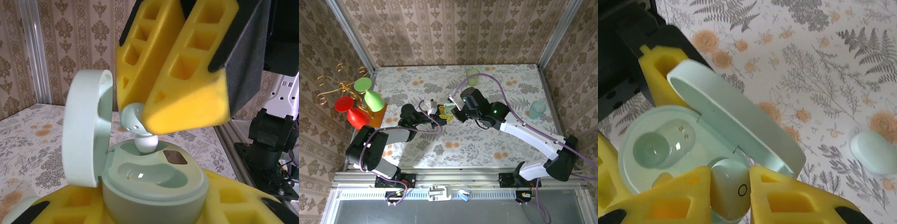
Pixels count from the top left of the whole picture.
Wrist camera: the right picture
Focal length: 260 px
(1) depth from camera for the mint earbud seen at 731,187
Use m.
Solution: Around 0.085 m
